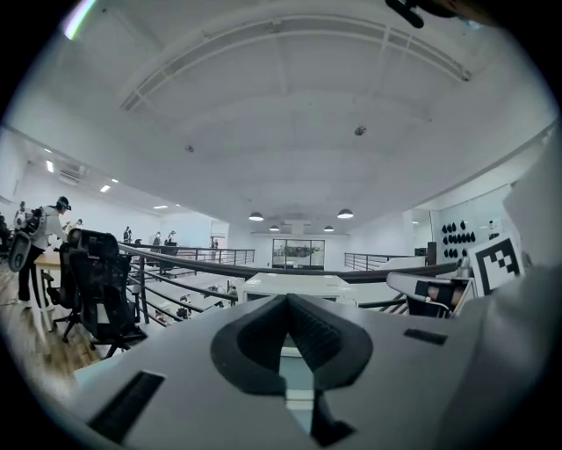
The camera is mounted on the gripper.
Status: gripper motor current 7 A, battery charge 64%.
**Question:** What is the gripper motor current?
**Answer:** The gripper motor current is 7 A.

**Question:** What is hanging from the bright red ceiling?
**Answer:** The ceiling is white, with lamps hanging from it.

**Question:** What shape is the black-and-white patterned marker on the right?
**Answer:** Square

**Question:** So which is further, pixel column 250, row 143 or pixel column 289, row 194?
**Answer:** pixel column 289, row 194

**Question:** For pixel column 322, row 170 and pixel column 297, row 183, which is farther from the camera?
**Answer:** pixel column 297, row 183

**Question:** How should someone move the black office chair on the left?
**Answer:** Roll it slowly, holding its backrest.

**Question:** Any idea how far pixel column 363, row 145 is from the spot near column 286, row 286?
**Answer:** 3.5 metres

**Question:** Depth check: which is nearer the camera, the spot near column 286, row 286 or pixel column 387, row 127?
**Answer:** the spot near column 286, row 286

